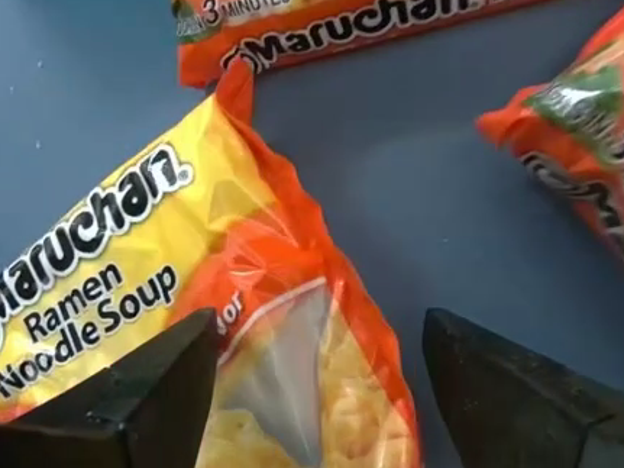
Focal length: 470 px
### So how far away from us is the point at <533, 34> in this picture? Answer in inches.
Roughly 4.5 inches.

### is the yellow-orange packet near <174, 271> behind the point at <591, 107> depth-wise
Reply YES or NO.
YES

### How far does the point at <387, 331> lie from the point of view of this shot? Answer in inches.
The point at <387, 331> sits about 4.0 inches away.

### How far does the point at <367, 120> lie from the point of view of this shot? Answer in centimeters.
Looks like 12.6 centimeters.

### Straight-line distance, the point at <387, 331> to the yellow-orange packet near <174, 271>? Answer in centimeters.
4.9 centimeters or so.

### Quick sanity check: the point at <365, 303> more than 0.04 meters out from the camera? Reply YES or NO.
YES

